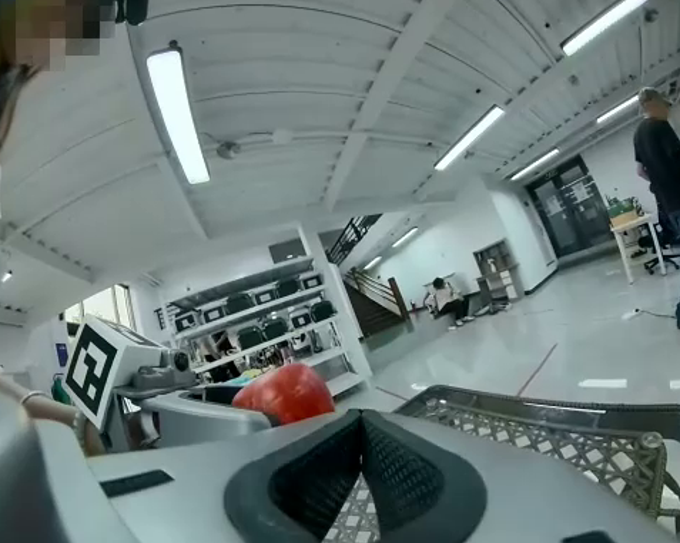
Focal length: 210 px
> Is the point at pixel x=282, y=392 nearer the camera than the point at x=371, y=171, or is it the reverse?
The point at pixel x=282, y=392, it seems.
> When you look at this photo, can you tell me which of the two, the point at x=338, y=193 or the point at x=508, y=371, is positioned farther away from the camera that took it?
The point at x=338, y=193 is deeper.
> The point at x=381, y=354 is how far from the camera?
It's roughly 3.44 metres from the lens.
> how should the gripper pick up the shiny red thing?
Close on it slowly from both sides with light force, since it's unclear how firm it is.
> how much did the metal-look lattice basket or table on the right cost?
Can't tell its price from the photo.
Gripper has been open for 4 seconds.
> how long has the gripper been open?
It's been open for 4 seconds.
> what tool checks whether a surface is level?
a spirit level
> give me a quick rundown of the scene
It's a tilted wide-angle view of a large white indoor space with strip lights on the ceiling and a shiny pale floor. Dark gripper fingers are up close at the bottom, with a shiny red object and a black-and-white square marker just beyond. Further back there are loaded shelves, a staircase, one person sitting low by the wall and another standing at the right.
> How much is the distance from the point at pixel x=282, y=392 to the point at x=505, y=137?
About 4.95 metres apart.
